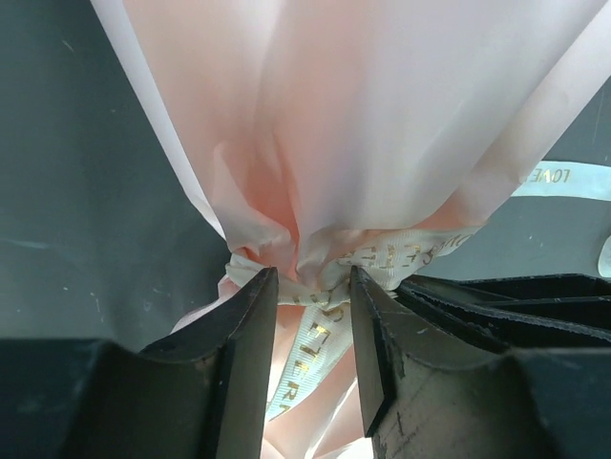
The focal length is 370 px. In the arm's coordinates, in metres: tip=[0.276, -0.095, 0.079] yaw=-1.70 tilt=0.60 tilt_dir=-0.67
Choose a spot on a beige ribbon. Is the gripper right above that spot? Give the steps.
Beige ribbon: pixel (314, 335)
Going straight down, the gripper lands at: (312, 278)
Gap right in the image: about -0.003 m
Gap up in the image: about -0.019 m
Image right, in the arm's axes = (cos(yaw), sin(yaw)) = (cos(-1.70), sin(-1.70)) = (-0.129, -0.992)
Image up, in the arm's axes = (-sin(yaw), cos(yaw)) = (0.992, -0.129)
Move = gap right * image right + gap up * image up = -0.003 * (-0.129, -0.992) + (-0.019) * (0.992, -0.129) = (-0.018, 0.005) m
Goal = tip + move = (0.276, -0.095) + (-0.018, 0.005) = (0.258, -0.090) m
Distance to move = sqrt((-0.018)^2 + 0.005^2) = 0.019 m
Lined up (within 0.02 m)? 0.019 < 0.02, so yes
